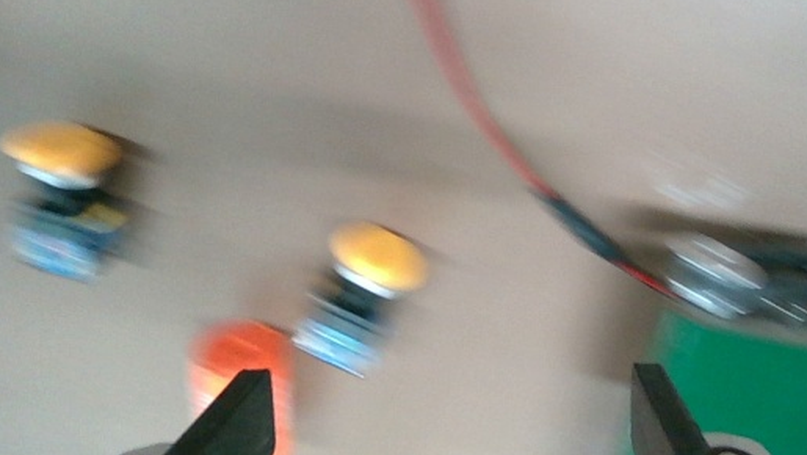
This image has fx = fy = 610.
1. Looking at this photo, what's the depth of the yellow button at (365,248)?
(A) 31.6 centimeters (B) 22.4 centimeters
(A)
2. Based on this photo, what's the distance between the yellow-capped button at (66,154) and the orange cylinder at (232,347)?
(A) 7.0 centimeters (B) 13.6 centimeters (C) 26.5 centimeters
(B)
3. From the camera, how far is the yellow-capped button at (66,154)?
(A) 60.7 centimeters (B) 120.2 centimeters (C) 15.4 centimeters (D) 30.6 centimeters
(D)
